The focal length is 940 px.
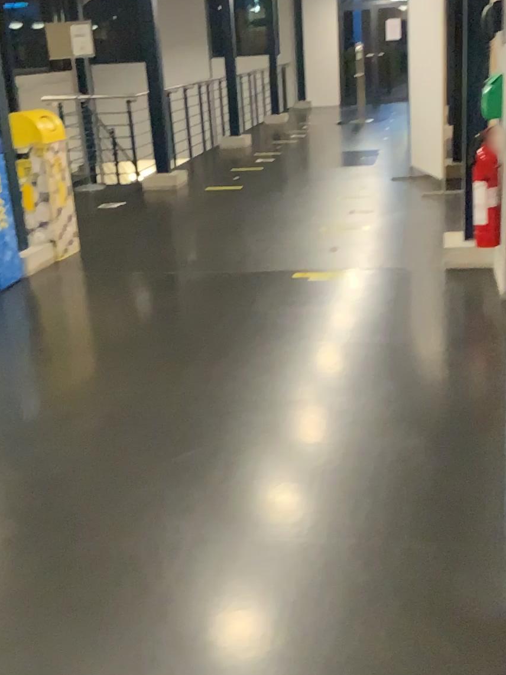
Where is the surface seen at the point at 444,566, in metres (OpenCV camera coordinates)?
(0.54, 0.65, 2.63)

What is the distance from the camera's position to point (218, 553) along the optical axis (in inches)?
110

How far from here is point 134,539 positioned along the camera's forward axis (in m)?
2.90

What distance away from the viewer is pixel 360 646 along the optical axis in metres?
2.31

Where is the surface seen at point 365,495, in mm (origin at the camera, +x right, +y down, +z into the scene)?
(367, 520, 3082)

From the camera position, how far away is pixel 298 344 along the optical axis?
460 cm

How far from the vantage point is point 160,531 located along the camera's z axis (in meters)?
2.95

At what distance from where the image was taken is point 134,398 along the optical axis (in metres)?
4.07

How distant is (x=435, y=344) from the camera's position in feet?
14.7

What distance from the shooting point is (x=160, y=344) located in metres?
4.73

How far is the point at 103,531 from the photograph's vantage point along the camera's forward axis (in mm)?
2969

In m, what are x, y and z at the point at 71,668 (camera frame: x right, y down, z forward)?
(-0.44, 0.81, 2.31)
